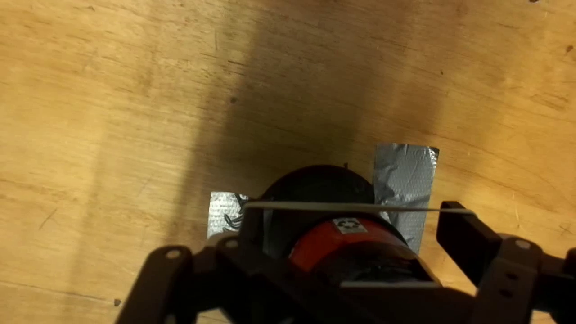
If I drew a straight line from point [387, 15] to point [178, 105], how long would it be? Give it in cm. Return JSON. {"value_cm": 15.3}
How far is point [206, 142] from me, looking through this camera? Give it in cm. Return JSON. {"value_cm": 22.6}
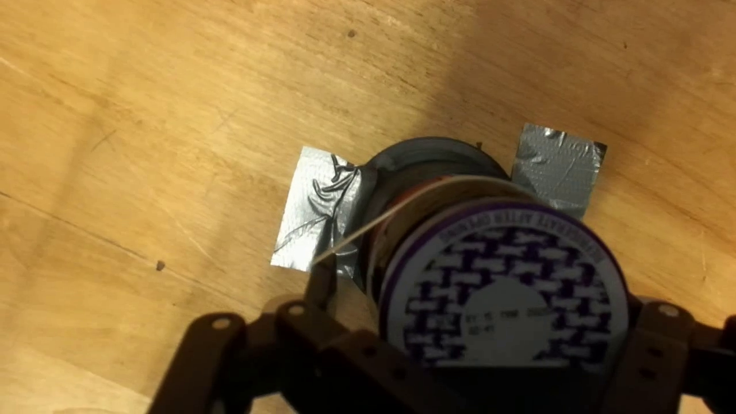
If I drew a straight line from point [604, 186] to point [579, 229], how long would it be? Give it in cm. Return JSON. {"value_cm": 16.1}
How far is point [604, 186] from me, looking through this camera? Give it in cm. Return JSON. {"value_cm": 24.2}
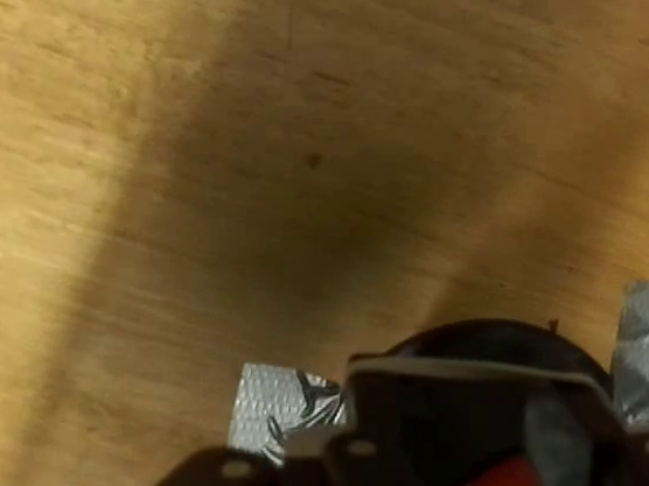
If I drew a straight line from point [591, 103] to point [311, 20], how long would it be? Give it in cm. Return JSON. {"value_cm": 8.8}
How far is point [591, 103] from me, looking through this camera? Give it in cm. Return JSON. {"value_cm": 26.3}
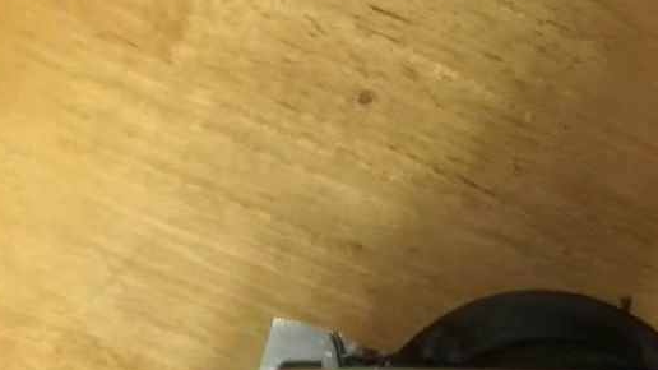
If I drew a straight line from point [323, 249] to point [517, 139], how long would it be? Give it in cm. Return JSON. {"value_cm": 6.2}
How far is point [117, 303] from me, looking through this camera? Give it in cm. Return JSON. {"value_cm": 26.0}
